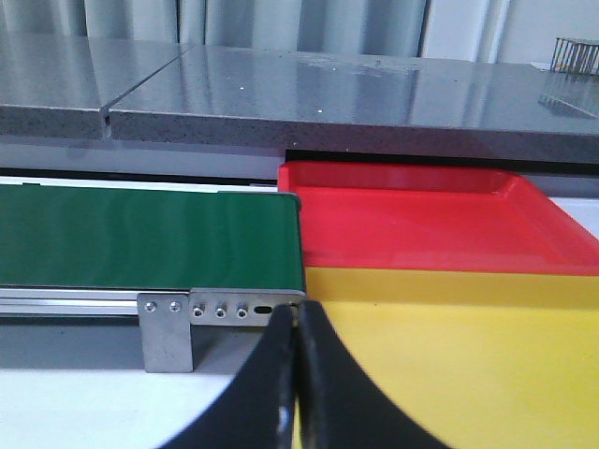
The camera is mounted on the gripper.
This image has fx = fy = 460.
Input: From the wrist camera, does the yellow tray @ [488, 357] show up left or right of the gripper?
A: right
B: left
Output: A: right
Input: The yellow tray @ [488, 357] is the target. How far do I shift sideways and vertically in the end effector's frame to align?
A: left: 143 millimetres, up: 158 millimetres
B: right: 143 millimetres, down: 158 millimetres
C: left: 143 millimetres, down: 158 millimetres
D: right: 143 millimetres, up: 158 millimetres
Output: B: right: 143 millimetres, down: 158 millimetres
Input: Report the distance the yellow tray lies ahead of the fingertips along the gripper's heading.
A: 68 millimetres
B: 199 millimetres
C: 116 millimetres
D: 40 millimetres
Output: B: 199 millimetres
